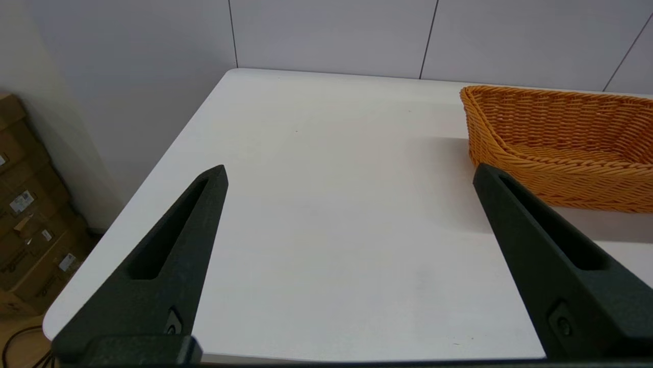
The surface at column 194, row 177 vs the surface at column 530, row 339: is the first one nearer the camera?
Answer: No
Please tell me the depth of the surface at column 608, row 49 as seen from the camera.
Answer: Approximately 0.660 m
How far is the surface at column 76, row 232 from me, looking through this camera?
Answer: Approximately 1.078 m
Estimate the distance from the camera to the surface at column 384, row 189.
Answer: Approximately 0.429 m
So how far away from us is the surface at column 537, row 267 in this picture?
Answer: Approximately 0.086 m
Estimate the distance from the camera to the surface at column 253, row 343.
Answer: Approximately 0.269 m
